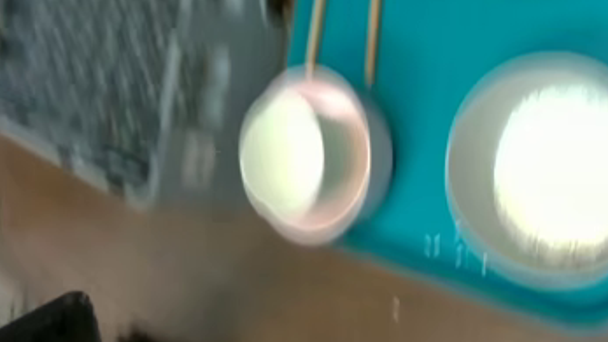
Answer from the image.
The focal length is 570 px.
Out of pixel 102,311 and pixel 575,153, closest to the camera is pixel 575,153.
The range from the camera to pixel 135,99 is 0.629 m.
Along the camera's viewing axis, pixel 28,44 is 0.803 m out.
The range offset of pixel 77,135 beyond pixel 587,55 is 0.343 m.
